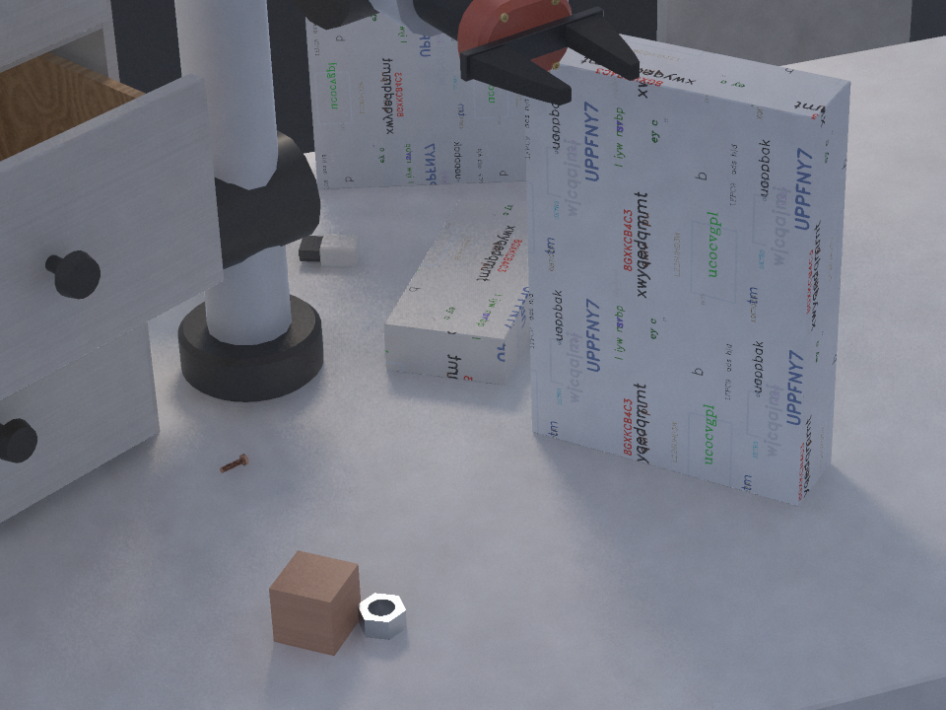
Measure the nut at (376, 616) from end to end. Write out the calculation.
Real span ≈ 2.7 cm
Endpoints: (359, 616), (405, 616)
Apparent span = 405 − 359 = 46 px
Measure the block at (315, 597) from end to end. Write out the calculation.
Real span ≈ 5.5 cm
Endpoints: (304, 648), (324, 556)
Apparent span = √((324 − 304)² + (648 − 556)²) = 94 px
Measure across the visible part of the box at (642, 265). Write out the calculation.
Real span ≈ 19.8 cm
Endpoints: (529, 260), (840, 276)
Apparent span = √((840 − 529)² + (276 − 260)²) = 311 px
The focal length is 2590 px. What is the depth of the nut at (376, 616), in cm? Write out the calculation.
Distance from the camera = focal length × real span / apparent span = 2590 × 2.7 / 46 = 152.0 cm
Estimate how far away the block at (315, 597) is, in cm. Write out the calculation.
Distance from the camera = focal length × real span / apparent span = 2590 × 5.5 / 94 = 151.5 cm
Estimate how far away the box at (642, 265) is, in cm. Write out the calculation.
Distance from the camera = focal length × real span / apparent span = 2590 × 19.8 / 311 = 164.9 cm
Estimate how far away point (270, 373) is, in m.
1.745
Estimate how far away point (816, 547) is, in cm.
159.9
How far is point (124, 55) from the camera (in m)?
4.204
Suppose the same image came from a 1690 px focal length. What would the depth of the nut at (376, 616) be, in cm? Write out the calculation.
Distance from the camera = focal length × real span / apparent span = 1690 × 2.7 / 46 = 99.2 cm
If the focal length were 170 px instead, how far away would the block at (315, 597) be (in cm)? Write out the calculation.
Distance from the camera = focal length × real span / apparent span = 170 × 5.5 / 94 = 9.9 cm
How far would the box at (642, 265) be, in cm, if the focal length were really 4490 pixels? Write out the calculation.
Distance from the camera = focal length × real span / apparent span = 4490 × 19.8 / 311 = 285.9 cm
